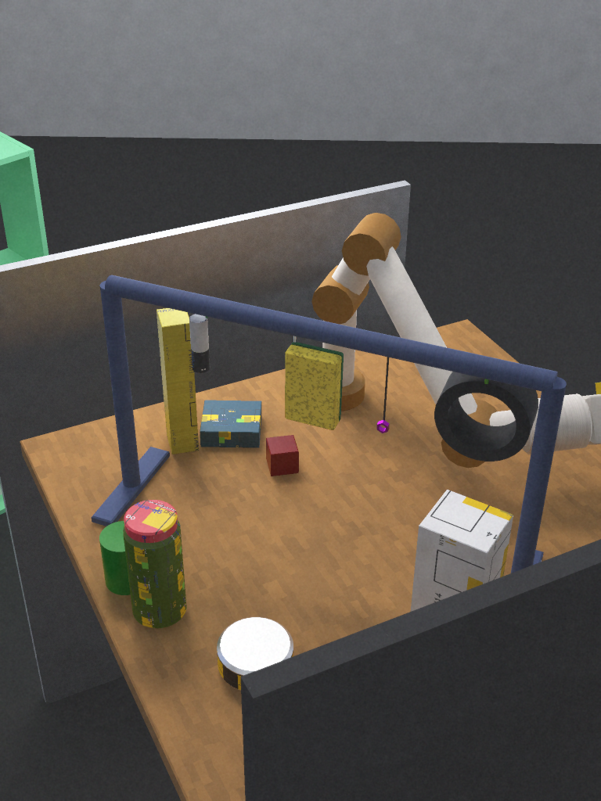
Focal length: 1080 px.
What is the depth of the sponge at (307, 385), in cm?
125.4
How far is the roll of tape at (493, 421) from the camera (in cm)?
115.7
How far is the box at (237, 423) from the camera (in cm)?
151.2
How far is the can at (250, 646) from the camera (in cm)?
120.6
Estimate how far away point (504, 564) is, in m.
1.140
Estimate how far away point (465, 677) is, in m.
0.800
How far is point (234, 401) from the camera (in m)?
1.569
